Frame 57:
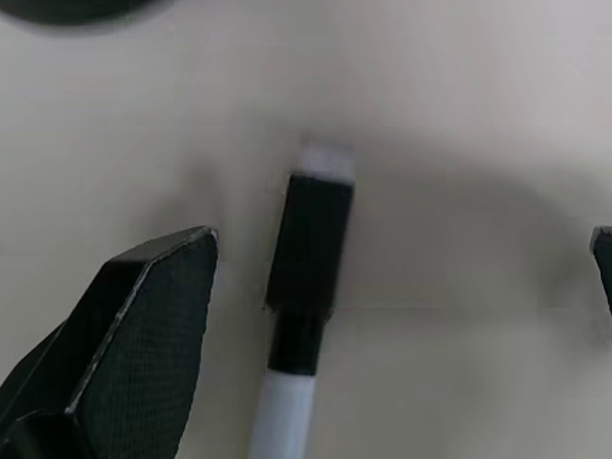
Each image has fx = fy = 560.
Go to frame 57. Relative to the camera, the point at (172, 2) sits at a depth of 123 millimetres.
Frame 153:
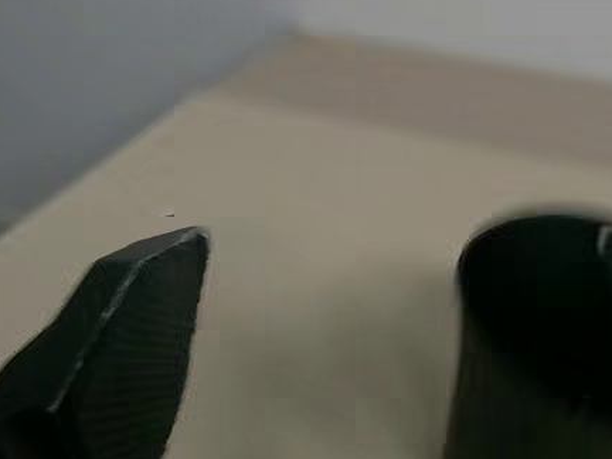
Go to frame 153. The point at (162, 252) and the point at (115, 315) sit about 17 millimetres from each other.
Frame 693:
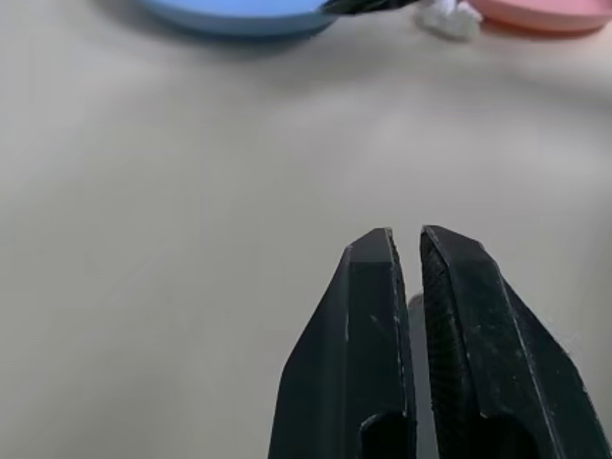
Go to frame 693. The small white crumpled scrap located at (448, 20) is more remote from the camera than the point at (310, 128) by 66 millimetres.
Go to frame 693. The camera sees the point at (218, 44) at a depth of 372 millimetres.
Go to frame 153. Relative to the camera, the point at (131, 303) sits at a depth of 73 millimetres.
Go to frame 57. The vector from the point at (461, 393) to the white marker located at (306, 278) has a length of 37 millimetres.
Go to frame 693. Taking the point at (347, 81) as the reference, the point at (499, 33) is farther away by 61 millimetres.
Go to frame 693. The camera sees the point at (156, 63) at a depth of 353 millimetres.
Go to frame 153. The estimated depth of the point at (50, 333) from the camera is 68 millimetres.
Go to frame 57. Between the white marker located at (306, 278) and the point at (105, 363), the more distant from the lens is the white marker located at (306, 278).
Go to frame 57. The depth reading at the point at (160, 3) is 122 millimetres.
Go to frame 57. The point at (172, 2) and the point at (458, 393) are 102 millimetres apart.
